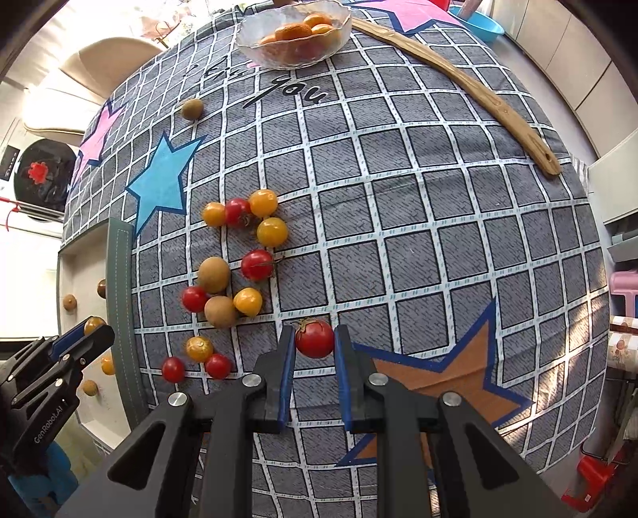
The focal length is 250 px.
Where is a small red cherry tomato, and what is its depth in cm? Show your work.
Location: (315, 335)
Edges: (314, 318), (314, 358)
Apparent size = 358 − 318 = 40 px
Physical size ≈ 1.9 cm
Distance = focal length × physical size / apparent size = 250 × 1.9 / 40 = 11.9 cm
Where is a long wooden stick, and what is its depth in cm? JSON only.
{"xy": [486, 98], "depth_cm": 13.7}
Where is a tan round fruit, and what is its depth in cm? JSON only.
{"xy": [220, 312], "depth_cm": 15.9}
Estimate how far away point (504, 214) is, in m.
0.138
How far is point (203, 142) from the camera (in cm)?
20.3
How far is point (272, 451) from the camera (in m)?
0.159
